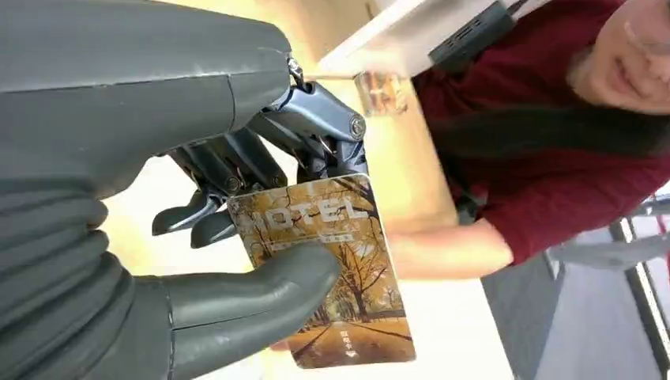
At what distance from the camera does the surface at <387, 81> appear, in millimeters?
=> 440
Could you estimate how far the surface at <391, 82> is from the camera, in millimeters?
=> 445
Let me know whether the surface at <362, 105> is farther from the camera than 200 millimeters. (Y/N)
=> Y
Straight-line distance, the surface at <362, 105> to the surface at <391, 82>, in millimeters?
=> 65
